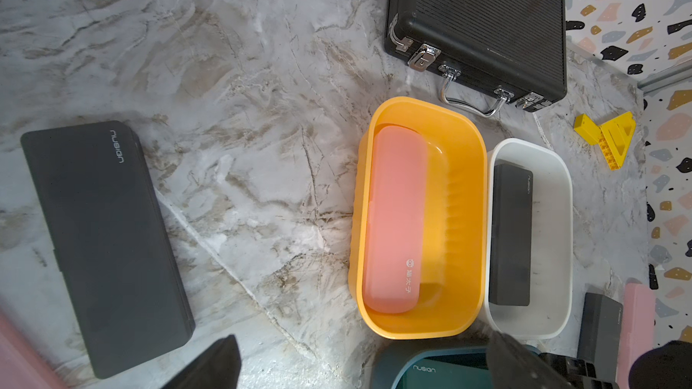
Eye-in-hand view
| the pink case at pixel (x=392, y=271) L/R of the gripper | Right |
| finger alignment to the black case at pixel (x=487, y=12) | Right 0.167 metres, up 0.146 metres |
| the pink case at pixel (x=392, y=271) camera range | 0.307 metres |
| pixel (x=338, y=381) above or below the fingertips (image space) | Below |
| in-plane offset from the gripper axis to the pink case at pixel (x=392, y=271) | Right 0.034 metres, down 0.119 metres |
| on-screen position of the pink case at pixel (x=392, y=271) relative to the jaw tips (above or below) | Above |
